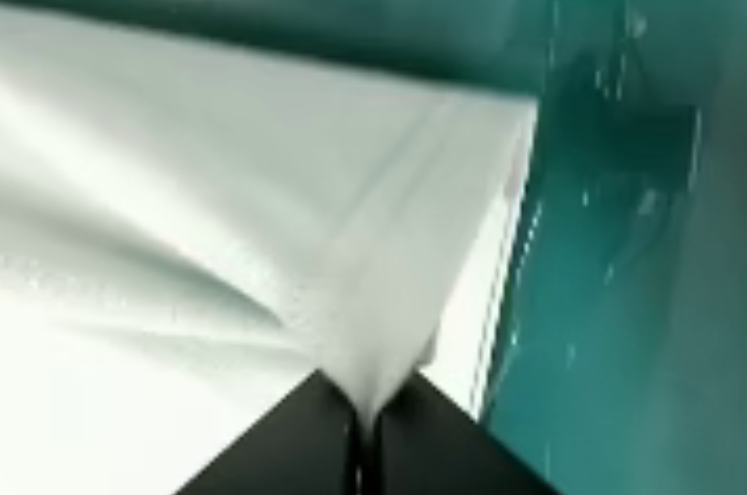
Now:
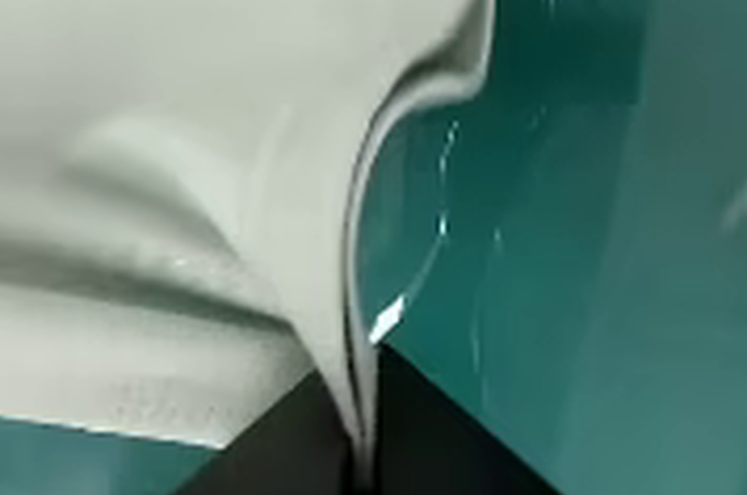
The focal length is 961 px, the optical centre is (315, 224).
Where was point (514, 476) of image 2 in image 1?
on the gripper
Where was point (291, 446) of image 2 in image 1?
on the gripper
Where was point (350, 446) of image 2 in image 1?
on the gripper
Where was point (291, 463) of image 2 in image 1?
on the gripper
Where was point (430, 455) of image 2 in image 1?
on the gripper
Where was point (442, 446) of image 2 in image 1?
on the gripper
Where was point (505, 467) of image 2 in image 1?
on the gripper
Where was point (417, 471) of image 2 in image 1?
on the gripper
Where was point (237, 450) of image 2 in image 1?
on the gripper
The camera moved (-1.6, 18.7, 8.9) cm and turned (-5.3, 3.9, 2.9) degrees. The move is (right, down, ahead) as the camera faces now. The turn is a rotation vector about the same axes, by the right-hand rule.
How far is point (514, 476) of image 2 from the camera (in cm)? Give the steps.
Match in image 1: it moves with the camera, so can't triangulate
Depth by eye ~ 11.7 cm
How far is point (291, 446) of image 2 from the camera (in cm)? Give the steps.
Match in image 1: it moves with the camera, so can't triangulate
Depth by eye ~ 12.4 cm
